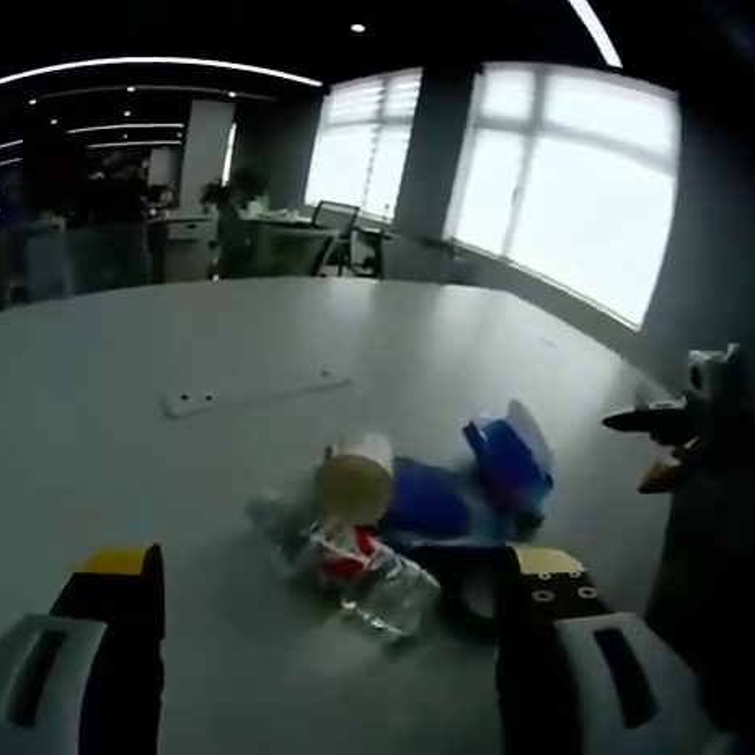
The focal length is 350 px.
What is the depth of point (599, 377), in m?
0.744
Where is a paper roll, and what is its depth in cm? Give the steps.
Pixel: (356, 473)
Edges: (315, 478), (392, 478)
Size in pixels = 392 − 315 = 77 px
True size ≈ 6.6 cm
Depth = focal length × true size / size in pixels = 350 × 6.6 / 77 = 30.0 cm
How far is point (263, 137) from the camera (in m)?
4.442
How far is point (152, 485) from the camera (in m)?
0.315
